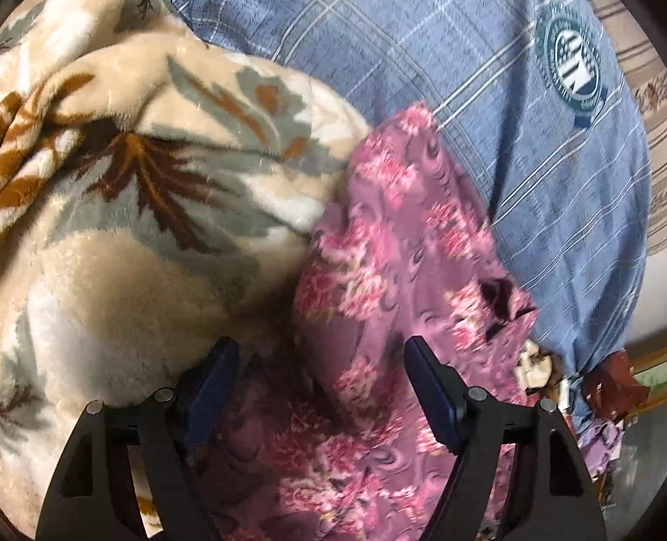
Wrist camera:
**Question:** What distance separates the point at (331, 353) from the point at (455, 434)?
1: 5.3 centimeters
2: 8.5 centimeters
**Answer:** 1

**Question:** Would the point at (331, 353) be farther from the viewpoint than the point at (455, 434)?
1: No
2: Yes
**Answer:** 2

**Question:** Determine the distance from the point at (249, 84) to the point at (364, 128).
1: 8.4 centimeters
2: 12.0 centimeters
**Answer:** 1

**Question:** I'd like the distance from the camera to the point at (333, 410).
1: 9.4 centimeters
2: 18.3 centimeters
**Answer:** 1

